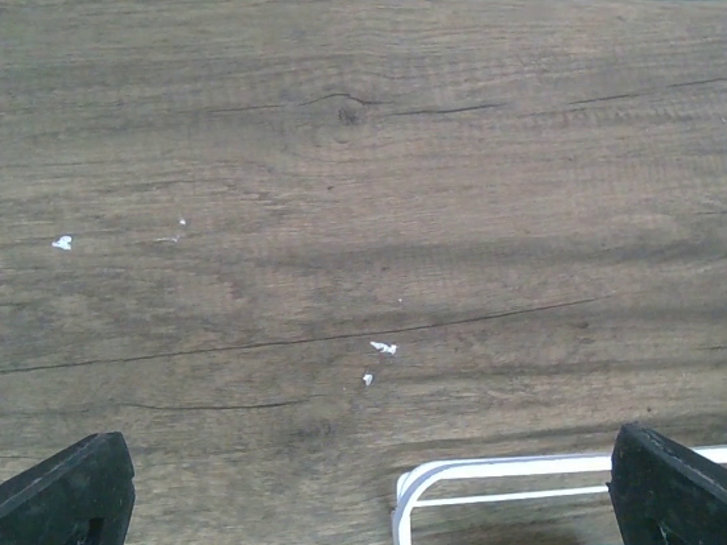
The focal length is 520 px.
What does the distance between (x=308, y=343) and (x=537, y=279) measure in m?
0.143

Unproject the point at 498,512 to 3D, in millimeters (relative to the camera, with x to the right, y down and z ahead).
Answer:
(72, 130, 276)

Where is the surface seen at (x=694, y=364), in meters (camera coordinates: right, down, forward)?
(0.203, 0.057, 0.312)

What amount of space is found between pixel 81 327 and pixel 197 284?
6.3 centimetres

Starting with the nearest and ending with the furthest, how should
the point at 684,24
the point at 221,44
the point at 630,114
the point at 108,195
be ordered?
the point at 108,195
the point at 221,44
the point at 630,114
the point at 684,24

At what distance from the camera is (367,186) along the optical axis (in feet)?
1.026

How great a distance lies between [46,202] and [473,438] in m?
0.269

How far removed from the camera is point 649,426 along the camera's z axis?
11.75 inches

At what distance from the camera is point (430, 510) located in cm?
27.2

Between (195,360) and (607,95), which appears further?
(607,95)

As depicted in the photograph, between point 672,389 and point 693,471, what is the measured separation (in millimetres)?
275

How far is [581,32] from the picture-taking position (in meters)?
0.364

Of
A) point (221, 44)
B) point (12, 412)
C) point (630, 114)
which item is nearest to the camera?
point (12, 412)

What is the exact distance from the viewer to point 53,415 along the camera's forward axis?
25.9 cm

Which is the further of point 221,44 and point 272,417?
point 221,44

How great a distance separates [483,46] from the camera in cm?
35.0

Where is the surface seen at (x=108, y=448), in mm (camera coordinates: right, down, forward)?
(-44, 30, 88)

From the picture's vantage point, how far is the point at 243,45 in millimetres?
326

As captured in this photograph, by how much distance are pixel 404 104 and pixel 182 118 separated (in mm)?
137

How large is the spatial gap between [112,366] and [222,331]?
0.190ft

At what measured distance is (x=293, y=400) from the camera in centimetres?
27.6

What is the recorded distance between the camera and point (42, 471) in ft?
0.246
